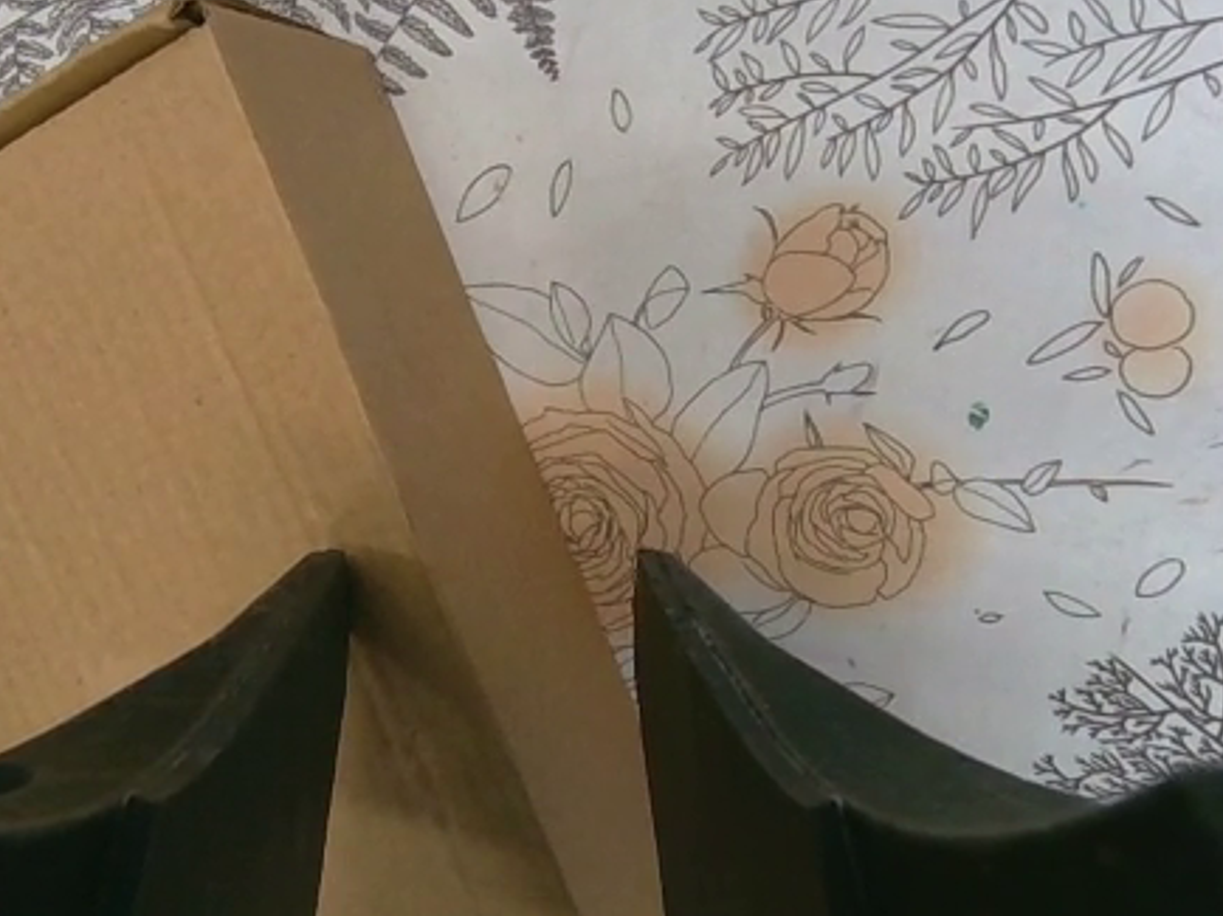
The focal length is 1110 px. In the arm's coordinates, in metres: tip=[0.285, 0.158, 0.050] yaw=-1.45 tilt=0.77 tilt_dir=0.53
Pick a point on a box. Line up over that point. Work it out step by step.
Box: at (139, 350)
Where the gripper would land: (520, 558)
Error right in the picture ≈ -0.049 m
Error up in the picture ≈ 0.030 m
Picture right, in the arm's axes = (cos(yaw), sin(yaw)) = (cos(-1.45), sin(-1.45)) = (0.121, -0.993)
Picture up, in the arm's axes = (-sin(yaw), cos(yaw)) = (0.993, 0.121)
Move = error right × picture right + error up × picture up = -0.049 × (0.121, -0.993) + 0.030 × (0.993, 0.121) = (0.024, 0.052) m
New position = tip + move = (0.285, 0.158) + (0.024, 0.052) = (0.309, 0.210) m
Length of the move = √(0.024² + 0.052²) = 0.057 m
Lined up already (within 0.02 m)? 0.057 ≥ 0.02, so no
